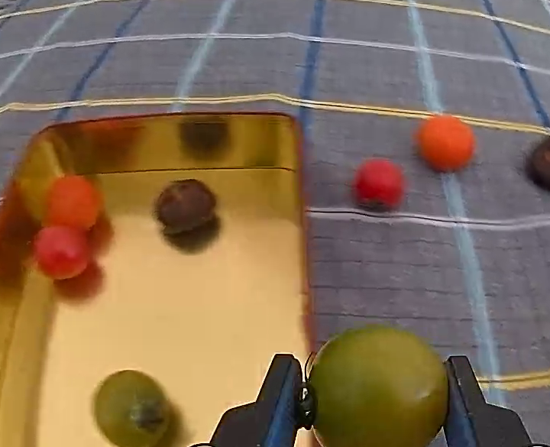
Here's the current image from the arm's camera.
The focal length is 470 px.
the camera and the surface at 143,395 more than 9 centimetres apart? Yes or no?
yes
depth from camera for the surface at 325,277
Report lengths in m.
~0.261 metres
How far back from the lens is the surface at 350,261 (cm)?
~26.8 centimetres
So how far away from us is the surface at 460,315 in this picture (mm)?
~243 millimetres
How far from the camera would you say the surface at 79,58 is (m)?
~0.424 metres
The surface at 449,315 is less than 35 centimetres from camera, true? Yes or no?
yes
